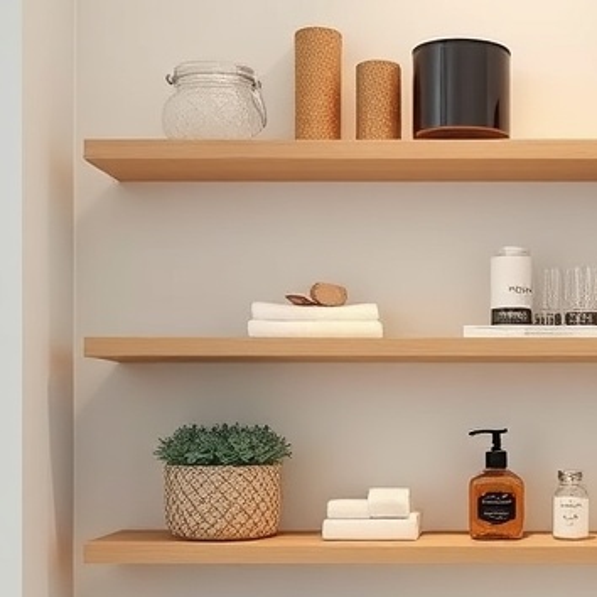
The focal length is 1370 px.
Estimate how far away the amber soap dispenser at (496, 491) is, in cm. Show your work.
Opposite edges: (496, 428), (496, 541)
Physical size: about 17.1 cm
Size in pixels = 541 - 428 = 113 px
Distance from the camera = focal length * physical size / size in pixels = 1370 * 17.1 / 113 = 207.3 cm
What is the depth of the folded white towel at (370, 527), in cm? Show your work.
Opposite edges: (321, 534), (420, 526)
Physical size: about 14.9 cm
Size in pixels = sqrt((420 - 321)^2 + (534 - 526)^2) = 99 px
Distance from the camera = focal length * physical size / size in pixels = 1370 * 14.9 / 99 = 206.2 cm
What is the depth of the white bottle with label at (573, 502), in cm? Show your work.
Opposite edges: (571, 470), (571, 541)
Physical size: about 10.7 cm
Size in pixels = 541 - 470 = 71 px
Distance from the camera = focal length * physical size / size in pixels = 1370 * 10.7 / 71 = 206.5 cm
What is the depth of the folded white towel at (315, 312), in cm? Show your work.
Opposite edges: (251, 310), (379, 313)
Physical size: about 19.2 cm
Size in pixels = sqrt((379 - 251)^2 + (313 - 310)^2) = 128 px
Distance from the camera = focal length * physical size / size in pixels = 1370 * 19.2 / 128 = 205.5 cm
